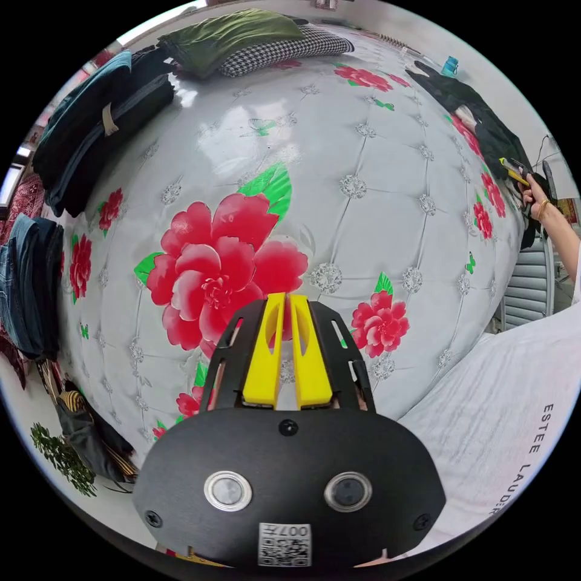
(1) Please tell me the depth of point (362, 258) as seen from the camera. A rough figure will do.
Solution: About 26 cm
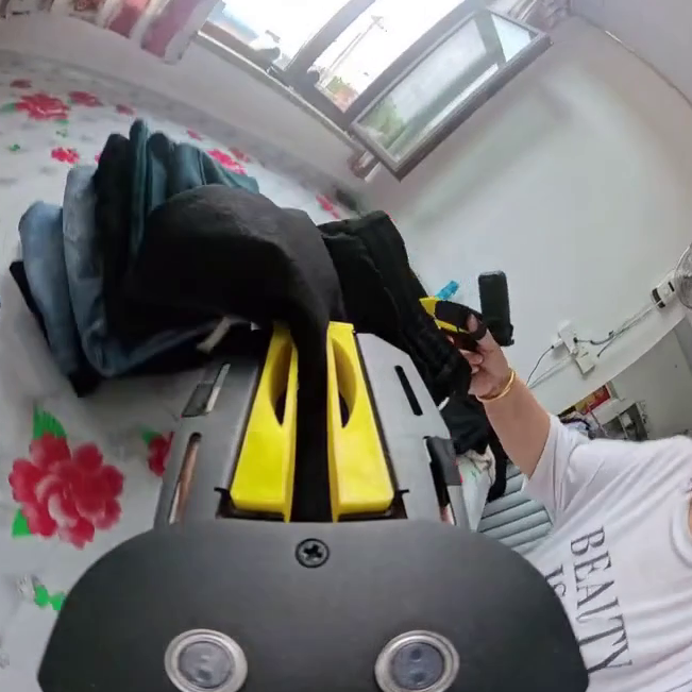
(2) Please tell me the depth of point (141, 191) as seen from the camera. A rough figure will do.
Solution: About 23 cm
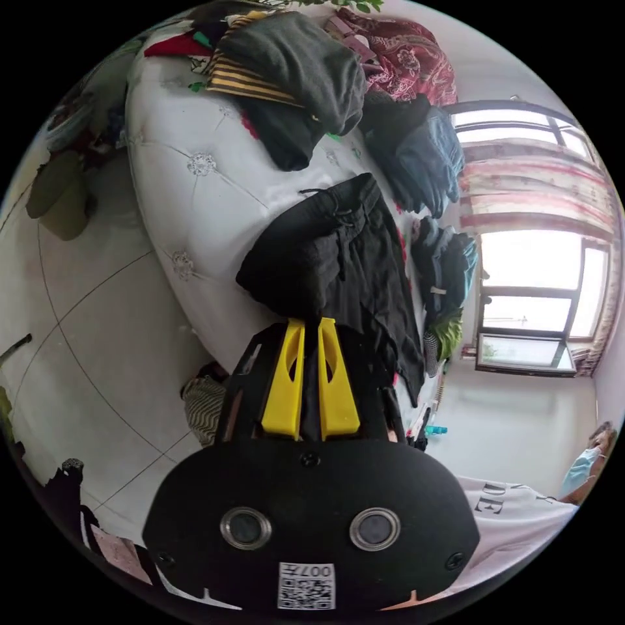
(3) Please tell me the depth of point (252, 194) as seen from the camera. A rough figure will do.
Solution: About 22 cm
